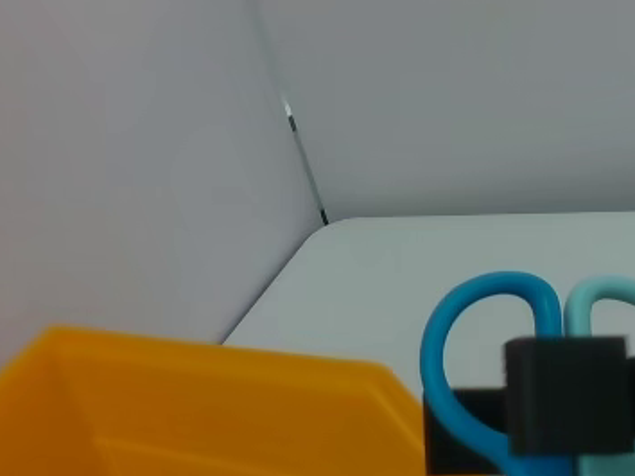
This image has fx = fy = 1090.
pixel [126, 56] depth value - 25 in.
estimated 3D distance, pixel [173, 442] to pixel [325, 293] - 9 in.
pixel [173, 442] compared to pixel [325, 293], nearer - Pixel [173, 442].
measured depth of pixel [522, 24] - 26 in.
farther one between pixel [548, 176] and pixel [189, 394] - Pixel [548, 176].
